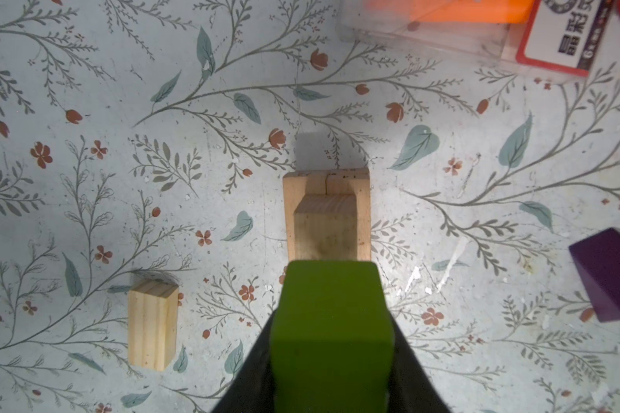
- With only the camera's flash lighting them and equally reflective surfaces, which should I tell someone will look dimmer, the lime green block at [331, 329] or the numbered tan block at [152, 297]? Format: JSON
- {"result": "the numbered tan block"}
- Which side of the lime green block at [331, 329], right or left in the image, would need padding to protect it from a sideways knock against the numbered tan block at [152, 297]? Format: JSON
- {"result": "left"}
- Would a hand coming straight in from the right edge of the frame pass the numbered tan block at [152, 297]'s horizontal position before reaching the lime green block at [331, 329]'s? Format: JSON
- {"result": "no"}
